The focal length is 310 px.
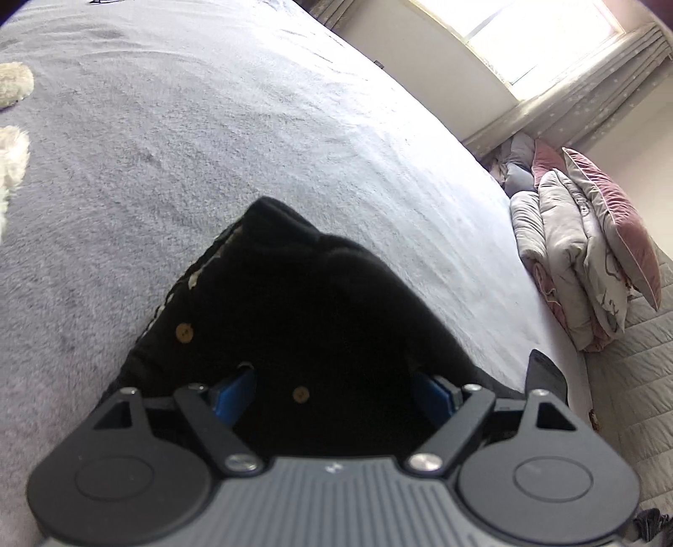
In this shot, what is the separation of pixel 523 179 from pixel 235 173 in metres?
1.923

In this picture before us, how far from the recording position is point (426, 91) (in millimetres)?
1906

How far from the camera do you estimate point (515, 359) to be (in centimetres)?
48.1

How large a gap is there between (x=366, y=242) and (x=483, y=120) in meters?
2.295

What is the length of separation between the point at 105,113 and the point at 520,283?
2.925 ft

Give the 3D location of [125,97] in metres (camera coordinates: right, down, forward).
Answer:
(-0.219, -0.211, 0.227)

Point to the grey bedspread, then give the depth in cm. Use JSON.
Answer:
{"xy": [210, 126], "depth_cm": 28.4}

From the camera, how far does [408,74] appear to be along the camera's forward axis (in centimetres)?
185.0

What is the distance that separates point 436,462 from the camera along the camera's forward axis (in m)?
0.059

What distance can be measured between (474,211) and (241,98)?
631 millimetres

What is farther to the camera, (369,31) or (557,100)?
(369,31)

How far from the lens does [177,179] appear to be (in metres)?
0.229

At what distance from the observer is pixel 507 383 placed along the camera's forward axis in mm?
423

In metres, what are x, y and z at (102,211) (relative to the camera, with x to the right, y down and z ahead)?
(-0.165, -0.061, 0.175)

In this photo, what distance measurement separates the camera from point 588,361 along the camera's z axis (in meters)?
0.899

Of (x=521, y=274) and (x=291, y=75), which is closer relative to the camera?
(x=291, y=75)

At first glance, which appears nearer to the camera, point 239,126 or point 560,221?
point 239,126

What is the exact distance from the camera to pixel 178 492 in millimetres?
47

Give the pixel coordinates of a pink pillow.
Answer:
(624, 219)
